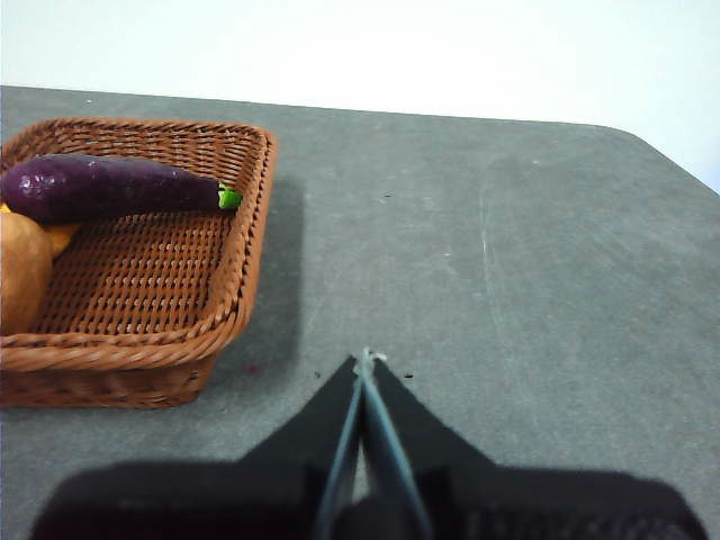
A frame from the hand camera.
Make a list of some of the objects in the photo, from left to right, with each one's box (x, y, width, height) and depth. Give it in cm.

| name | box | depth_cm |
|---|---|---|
| brown wicker basket | [0, 117, 277, 291] | 30.4 |
| purple eggplant | [0, 153, 242, 71] | 28.5 |

